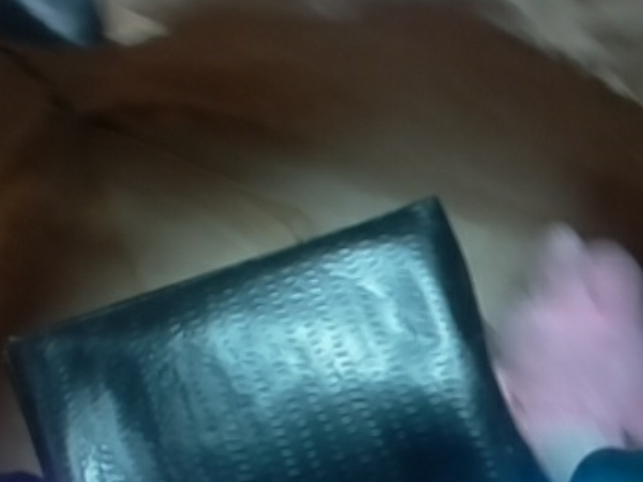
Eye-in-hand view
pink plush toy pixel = (584, 346)
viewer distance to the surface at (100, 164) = 19.9 centimeters.
